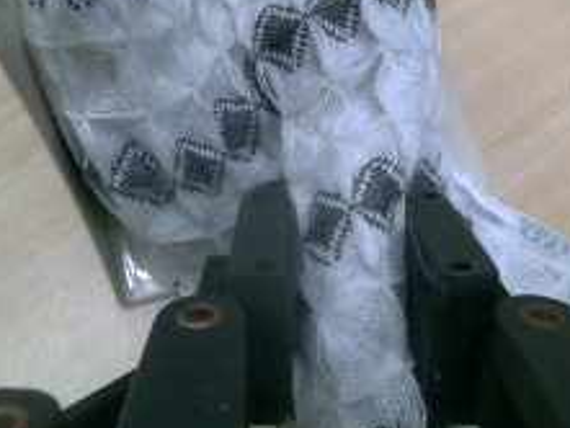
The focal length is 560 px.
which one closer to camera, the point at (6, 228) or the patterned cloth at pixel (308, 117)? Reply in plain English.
Pretty sure it's the patterned cloth at pixel (308, 117).
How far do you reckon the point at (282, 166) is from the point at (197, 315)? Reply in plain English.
Estimated: 3.1 centimeters.
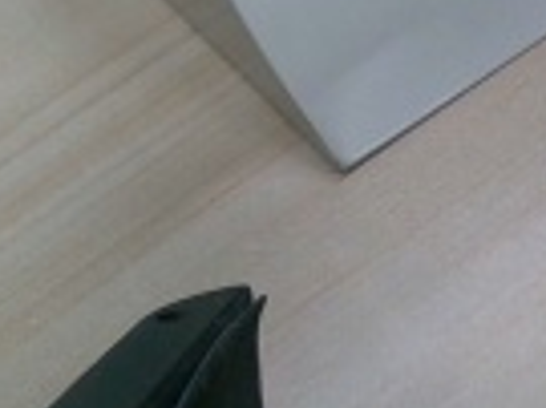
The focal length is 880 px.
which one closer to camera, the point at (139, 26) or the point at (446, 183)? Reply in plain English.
Pretty sure it's the point at (446, 183).
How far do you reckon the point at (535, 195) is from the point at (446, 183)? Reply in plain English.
Estimated: 1.5 centimeters.
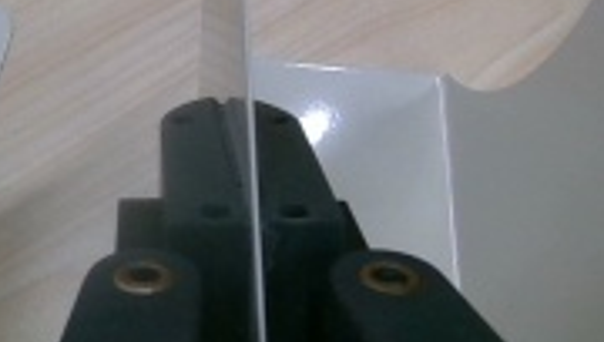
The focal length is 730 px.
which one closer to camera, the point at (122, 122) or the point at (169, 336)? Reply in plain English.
Pretty sure it's the point at (169, 336).
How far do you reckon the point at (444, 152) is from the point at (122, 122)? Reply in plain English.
Estimated: 10.8 centimeters.
